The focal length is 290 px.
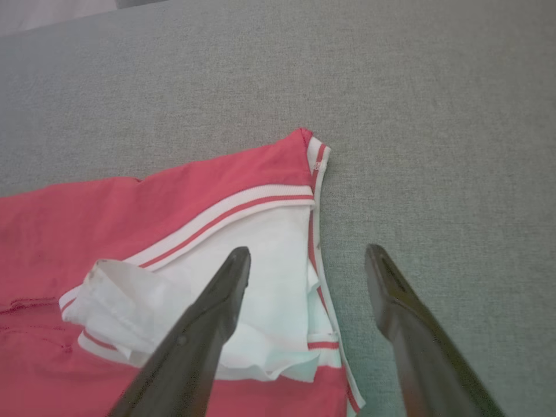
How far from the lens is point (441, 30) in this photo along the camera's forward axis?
0.235 m

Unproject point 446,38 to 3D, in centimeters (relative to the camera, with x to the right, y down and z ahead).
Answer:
(13.9, -14.0, 23.0)

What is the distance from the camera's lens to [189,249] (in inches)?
7.03

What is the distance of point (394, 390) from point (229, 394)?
0.093m

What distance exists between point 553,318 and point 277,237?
0.166m

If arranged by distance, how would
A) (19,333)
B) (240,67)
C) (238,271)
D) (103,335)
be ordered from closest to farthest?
(238,271) → (103,335) → (19,333) → (240,67)

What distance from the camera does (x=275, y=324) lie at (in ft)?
0.491

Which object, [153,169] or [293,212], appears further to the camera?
[153,169]

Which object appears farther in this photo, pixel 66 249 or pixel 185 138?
pixel 185 138

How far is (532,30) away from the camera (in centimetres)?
22.3

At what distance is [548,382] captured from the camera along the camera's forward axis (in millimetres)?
130

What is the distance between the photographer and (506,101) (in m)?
0.197

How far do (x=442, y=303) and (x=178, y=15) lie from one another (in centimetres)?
35.2

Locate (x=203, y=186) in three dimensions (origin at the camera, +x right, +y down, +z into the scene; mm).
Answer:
(-49, -14, 195)

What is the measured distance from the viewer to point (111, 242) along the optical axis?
192 mm

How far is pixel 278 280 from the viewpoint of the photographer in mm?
160

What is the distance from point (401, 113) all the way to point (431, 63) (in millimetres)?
56

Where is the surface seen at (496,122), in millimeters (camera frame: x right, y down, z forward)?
(154, -61, 191)

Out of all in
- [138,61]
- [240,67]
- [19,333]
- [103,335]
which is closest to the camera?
[103,335]

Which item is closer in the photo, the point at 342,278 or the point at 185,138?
the point at 342,278

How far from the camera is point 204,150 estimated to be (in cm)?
21.9

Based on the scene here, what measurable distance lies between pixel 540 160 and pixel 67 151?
351 millimetres

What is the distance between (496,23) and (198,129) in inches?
10.40
